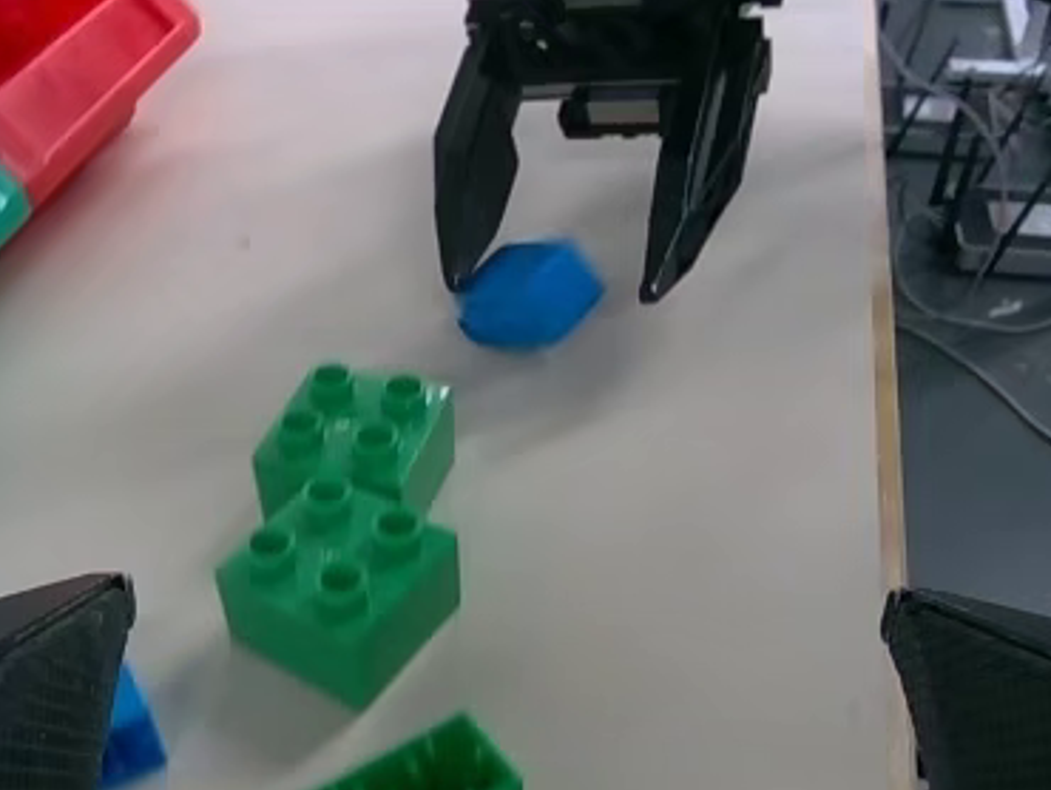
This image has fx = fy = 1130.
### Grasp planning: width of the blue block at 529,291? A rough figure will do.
3 cm

